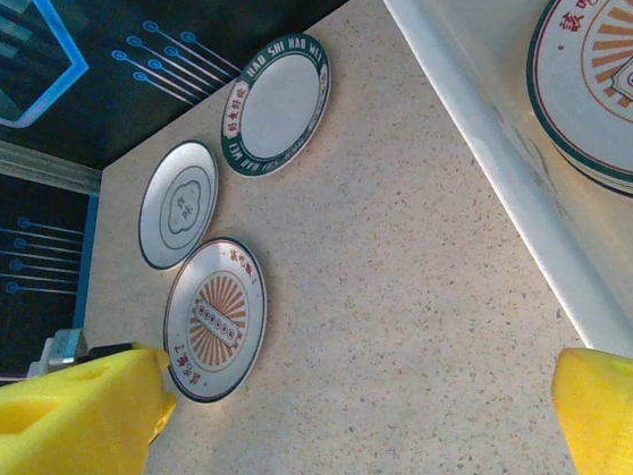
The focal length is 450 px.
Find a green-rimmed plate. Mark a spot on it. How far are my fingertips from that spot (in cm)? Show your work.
Where the fingertips would meet: pixel (356, 372), depth ~ 9.3 cm
Green-rimmed plate: pixel (278, 95), depth ~ 53.5 cm
Forward = object depth - fingertip depth = 53.5 - 9.3 = 44.2 cm
Right of the fingertips ~ -8.7 cm
Down from the fingertips ~ -16.9 cm
Distance = sqrt(forward**2 + right**2 + down**2) = sqrt(44.2**2 + (-8.7)**2 + (-16.9)**2) = 48.1 cm
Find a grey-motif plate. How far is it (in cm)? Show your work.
Location: (180, 196)
Opposite edges: (153, 267), (202, 144)
Size in the image = sqrt((202 - 153)**2 + (267 - 144)**2) = 132 px
Real size ~ 18.0 cm
Depth = focal length * real size / size in the image = 450 * 18.0 / 132 = 61.4 cm
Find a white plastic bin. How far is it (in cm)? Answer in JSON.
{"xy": [624, 262], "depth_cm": 28.1}
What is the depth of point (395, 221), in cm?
39.6
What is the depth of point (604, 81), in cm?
28.0
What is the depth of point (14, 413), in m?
0.072
